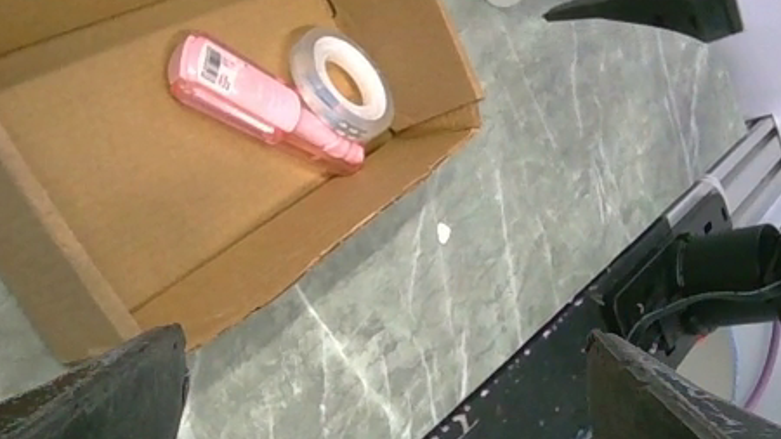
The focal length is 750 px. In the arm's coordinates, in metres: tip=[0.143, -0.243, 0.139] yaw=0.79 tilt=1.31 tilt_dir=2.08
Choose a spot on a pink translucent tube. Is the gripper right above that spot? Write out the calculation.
Pink translucent tube: pixel (224, 87)
Where the gripper would land: (106, 392)
Gap right in the image ~ 0.019 m
Gap up in the image ~ 0.107 m
Image right, in the arm's axes = (cos(yaw), sin(yaw)) = (cos(0.79), sin(0.79)) = (0.704, 0.710)
Image up, in the arm's axes = (-sin(yaw), cos(yaw)) = (-0.710, 0.704)
Move = gap right * image right + gap up * image up = 0.019 * (0.704, 0.710) + 0.107 * (-0.710, 0.704) = (-0.063, 0.089) m
New position = tip + move = (0.143, -0.243) + (-0.063, 0.089) = (0.080, -0.154) m
Length of the move = sqrt((-0.063)**2 + 0.089**2) = 0.109 m
Lined up (within 0.02 m)? 0.109 >= 0.02, so no
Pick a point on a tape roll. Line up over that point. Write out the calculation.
Tape roll: pixel (363, 117)
Where the gripper would land: (106, 392)
Gap right in the image ~ 0.078 m
Gap up in the image ~ 0.116 m
Image right, in the arm's axes = (cos(yaw), sin(yaw)) = (cos(0.79), sin(0.79)) = (0.704, 0.710)
Image up, in the arm's axes = (-sin(yaw), cos(yaw)) = (-0.710, 0.704)
Move = gap right * image right + gap up * image up = 0.078 * (0.704, 0.710) + 0.116 * (-0.710, 0.704) = (-0.027, 0.137) m
New position = tip + move = (0.143, -0.243) + (-0.027, 0.137) = (0.116, -0.106) m
Length of the move = sqrt((-0.027)**2 + 0.137**2) = 0.140 m
Already lined up (within 0.02 m)? 0.140 >= 0.02, so no
